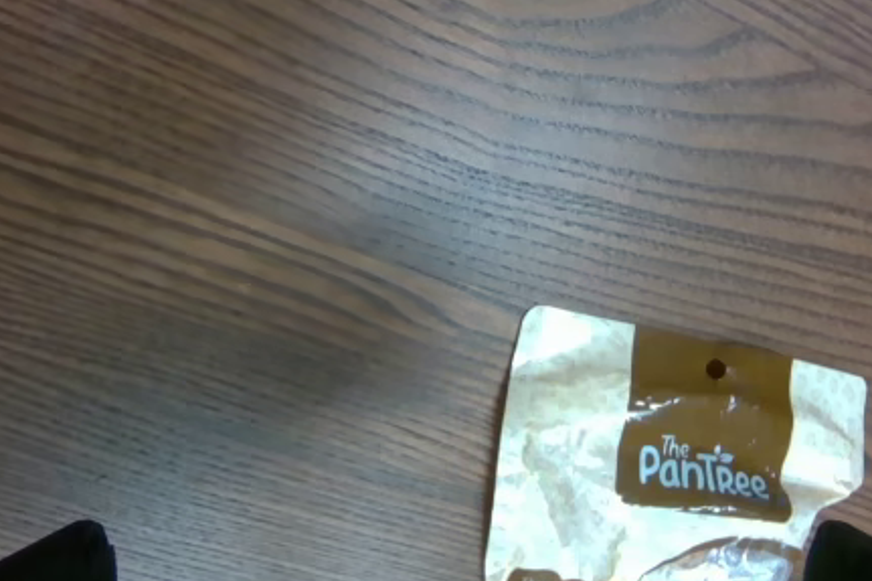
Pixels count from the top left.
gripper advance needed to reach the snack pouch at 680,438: 5.6 inches
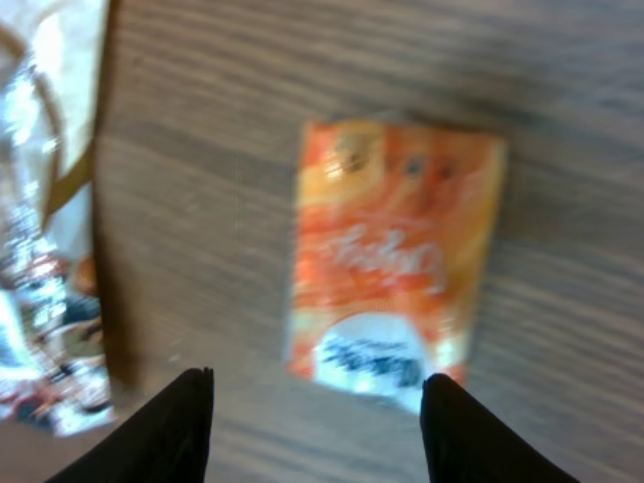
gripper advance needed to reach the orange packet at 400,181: 1.5 inches
